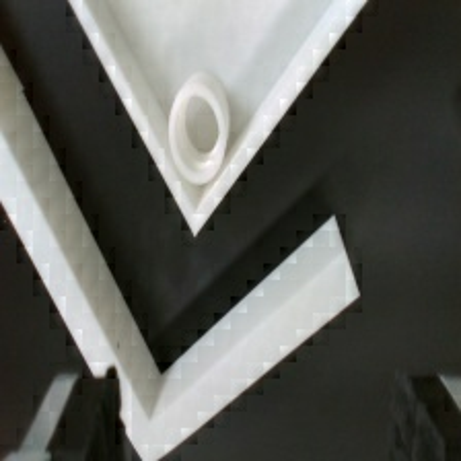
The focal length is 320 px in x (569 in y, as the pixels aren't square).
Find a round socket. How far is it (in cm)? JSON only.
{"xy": [200, 120], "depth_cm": 20.7}
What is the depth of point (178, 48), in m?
0.198
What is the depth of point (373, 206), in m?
0.214
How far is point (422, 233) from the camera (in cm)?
21.7
